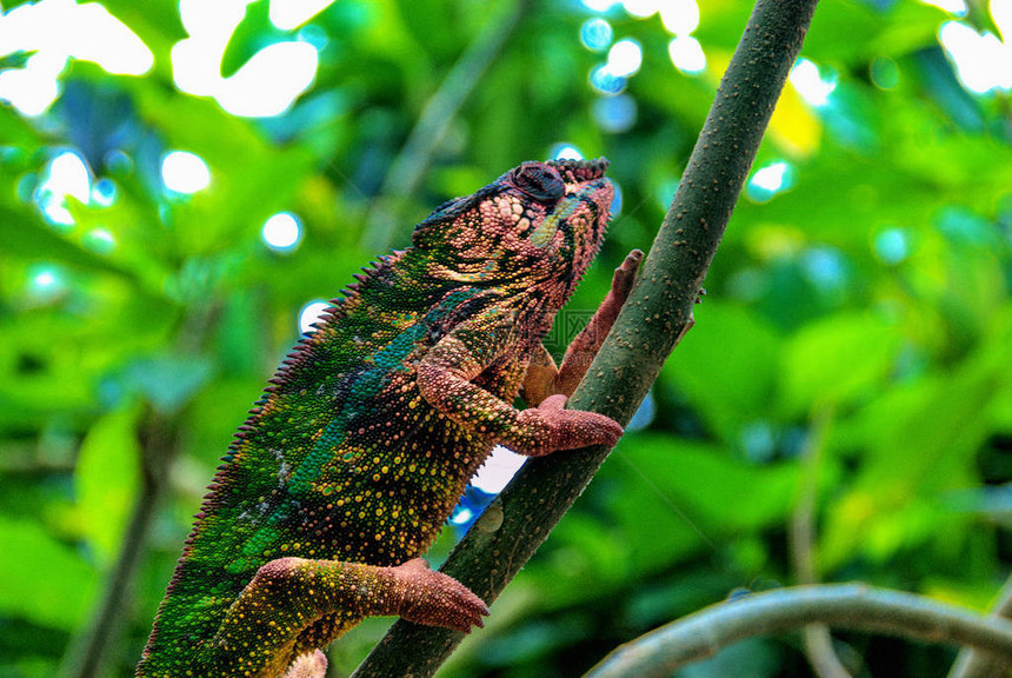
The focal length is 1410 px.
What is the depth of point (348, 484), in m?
0.492
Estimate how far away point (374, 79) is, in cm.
94.6
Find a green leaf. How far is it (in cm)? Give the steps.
Location: (108, 479)
Opposite edges: (99, 559), (117, 410)
Span in the image = √((117 − 99)² + (559 − 410)²) = 150 px
Physical span ≈ 8.0 cm
Depth = focal length × physical span ÷ span in the image = 1410 × 8.0 ÷ 150 = 75.2 cm
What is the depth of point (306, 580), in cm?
46.9
